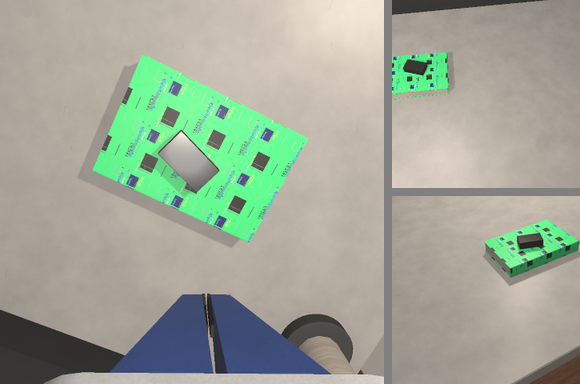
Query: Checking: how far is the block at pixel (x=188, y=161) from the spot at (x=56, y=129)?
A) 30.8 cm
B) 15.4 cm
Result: B)
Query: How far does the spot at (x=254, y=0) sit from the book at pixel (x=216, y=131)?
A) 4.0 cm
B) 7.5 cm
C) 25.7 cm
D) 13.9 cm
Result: D)
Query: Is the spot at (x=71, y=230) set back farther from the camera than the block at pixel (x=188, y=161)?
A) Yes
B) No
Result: A)
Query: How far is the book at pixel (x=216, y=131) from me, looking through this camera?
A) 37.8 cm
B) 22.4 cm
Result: A)
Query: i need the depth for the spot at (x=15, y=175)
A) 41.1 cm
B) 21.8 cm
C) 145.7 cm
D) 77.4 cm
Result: A)
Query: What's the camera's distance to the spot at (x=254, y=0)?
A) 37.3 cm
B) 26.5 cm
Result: A)
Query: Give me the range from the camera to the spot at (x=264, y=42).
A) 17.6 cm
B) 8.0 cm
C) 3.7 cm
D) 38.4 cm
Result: D)
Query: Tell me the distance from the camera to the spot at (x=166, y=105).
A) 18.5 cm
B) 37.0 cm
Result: B)
